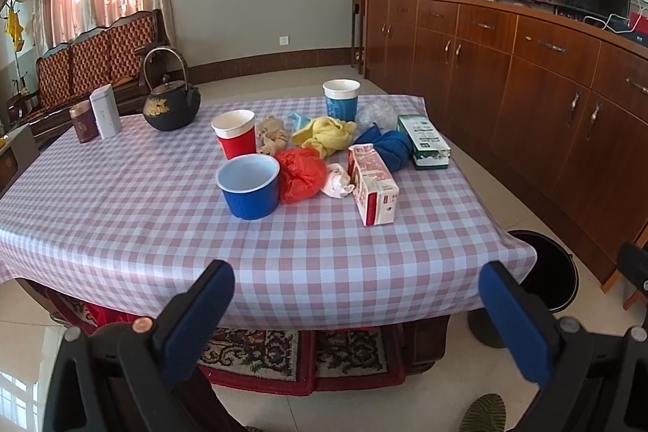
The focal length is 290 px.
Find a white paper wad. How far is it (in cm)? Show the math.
Location: (337, 181)
Endpoints: (334, 197), (343, 167)
Span in the image = √((343 - 334)² + (197 - 167)²) = 31 px
Actual span ≈ 4.2 cm
Depth = focal length × actual span / span in the image = 290 × 4.2 / 31 = 39.3 cm
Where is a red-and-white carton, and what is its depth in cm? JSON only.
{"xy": [372, 186], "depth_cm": 32.0}
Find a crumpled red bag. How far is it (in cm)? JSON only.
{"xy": [301, 174], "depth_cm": 35.9}
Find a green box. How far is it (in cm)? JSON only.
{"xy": [422, 141], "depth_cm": 44.1}
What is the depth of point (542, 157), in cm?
94.1
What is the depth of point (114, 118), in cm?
56.1
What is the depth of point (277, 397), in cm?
51.2
